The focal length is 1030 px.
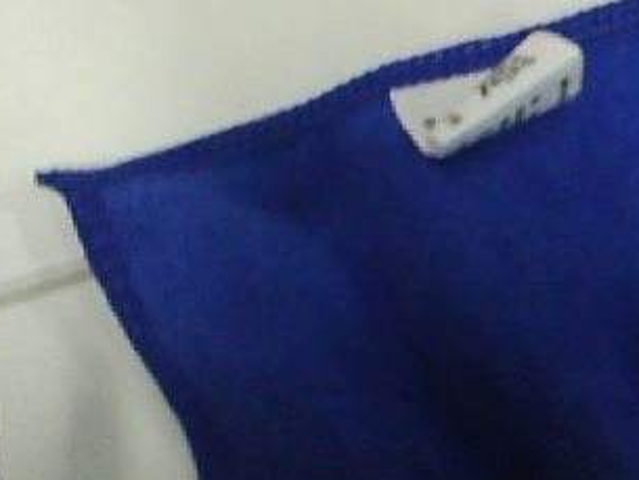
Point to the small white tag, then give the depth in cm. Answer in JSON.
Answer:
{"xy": [487, 95], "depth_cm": 17.5}

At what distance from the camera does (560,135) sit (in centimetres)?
18.0

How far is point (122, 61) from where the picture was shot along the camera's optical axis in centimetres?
19.4

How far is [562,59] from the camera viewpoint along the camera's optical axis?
17.2 cm

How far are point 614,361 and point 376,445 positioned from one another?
0.131 ft

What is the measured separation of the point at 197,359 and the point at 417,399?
3.6 centimetres

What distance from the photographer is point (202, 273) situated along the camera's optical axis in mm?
174

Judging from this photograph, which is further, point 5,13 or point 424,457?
point 5,13

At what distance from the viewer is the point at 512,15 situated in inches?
7.55

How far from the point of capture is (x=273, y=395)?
16.5 cm

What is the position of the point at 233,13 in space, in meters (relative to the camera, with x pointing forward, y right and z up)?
(0.196, -0.016, 0.043)

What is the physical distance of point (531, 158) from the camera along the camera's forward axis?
17.9cm

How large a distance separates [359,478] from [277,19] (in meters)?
0.09

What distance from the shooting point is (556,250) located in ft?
0.56

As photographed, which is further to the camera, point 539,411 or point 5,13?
point 5,13

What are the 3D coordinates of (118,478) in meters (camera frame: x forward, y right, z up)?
(0.164, -0.031, -0.037)

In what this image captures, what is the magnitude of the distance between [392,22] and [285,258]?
0.05 m
